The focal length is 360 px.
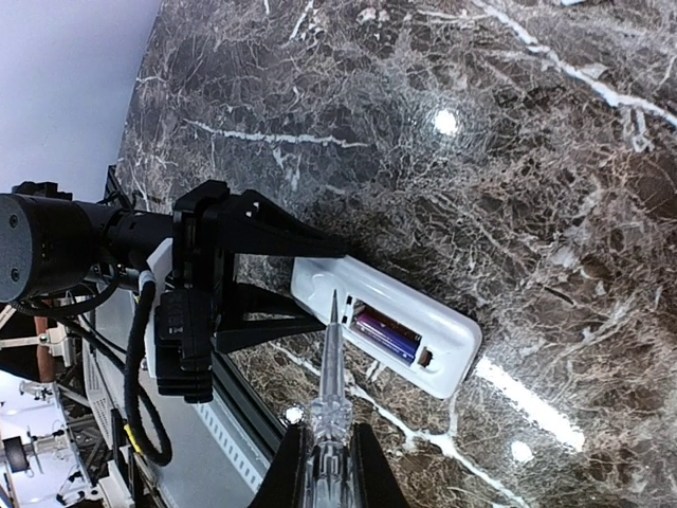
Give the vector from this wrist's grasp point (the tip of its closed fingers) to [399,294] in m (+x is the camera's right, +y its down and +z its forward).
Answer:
(0.038, -0.030, 0.101)

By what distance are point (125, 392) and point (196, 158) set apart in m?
0.30

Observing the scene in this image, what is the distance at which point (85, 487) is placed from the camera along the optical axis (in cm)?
240.1

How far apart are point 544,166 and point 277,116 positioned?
20.8cm

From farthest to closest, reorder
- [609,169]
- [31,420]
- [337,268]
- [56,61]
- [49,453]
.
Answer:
[31,420] → [49,453] → [56,61] → [337,268] → [609,169]

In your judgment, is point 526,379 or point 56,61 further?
point 56,61

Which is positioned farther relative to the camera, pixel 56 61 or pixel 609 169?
pixel 56 61

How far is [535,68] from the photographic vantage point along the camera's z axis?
151 millimetres

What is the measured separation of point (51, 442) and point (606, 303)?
142.38 inches

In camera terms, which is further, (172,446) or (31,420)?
(31,420)

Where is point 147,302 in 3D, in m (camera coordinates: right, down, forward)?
(-0.079, 0.021, 0.145)

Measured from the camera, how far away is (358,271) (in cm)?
21.3

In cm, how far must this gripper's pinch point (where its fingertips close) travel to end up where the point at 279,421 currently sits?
23.7

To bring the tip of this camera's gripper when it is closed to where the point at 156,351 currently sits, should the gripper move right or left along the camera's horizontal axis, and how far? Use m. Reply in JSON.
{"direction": "left", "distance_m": 0.073}

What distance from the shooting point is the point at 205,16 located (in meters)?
0.37

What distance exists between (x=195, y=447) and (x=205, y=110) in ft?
1.42

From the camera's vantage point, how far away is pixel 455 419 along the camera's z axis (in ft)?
0.64

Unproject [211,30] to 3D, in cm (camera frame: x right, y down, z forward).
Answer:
(-13.9, -26.6, 35.7)

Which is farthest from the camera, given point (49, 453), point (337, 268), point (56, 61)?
point (49, 453)

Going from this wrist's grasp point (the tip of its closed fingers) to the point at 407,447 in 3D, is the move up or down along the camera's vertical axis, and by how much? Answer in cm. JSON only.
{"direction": "down", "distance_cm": 7.7}

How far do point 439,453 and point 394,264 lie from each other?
12.7cm

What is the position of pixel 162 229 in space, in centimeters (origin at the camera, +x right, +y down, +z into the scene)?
(-10.4, -1.6, 21.1)

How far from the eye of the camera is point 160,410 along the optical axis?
507mm

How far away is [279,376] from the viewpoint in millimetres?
299

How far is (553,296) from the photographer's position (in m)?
0.16

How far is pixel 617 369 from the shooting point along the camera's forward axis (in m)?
0.13

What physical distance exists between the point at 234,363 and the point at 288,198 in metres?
0.18
